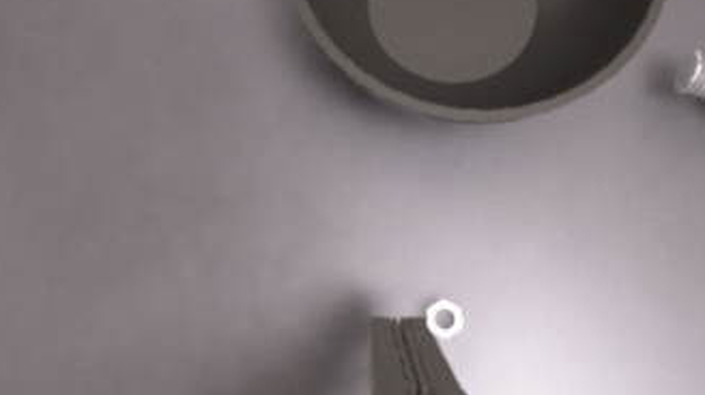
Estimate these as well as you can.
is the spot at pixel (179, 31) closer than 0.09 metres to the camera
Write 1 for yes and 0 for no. 0
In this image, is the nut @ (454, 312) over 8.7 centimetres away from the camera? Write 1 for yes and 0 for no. 1
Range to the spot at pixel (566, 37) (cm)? 19 centimetres.
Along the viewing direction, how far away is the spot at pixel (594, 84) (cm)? 16 centimetres.
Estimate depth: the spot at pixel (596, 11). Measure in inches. 7 inches.
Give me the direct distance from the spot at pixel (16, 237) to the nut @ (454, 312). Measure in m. 0.14 metres.
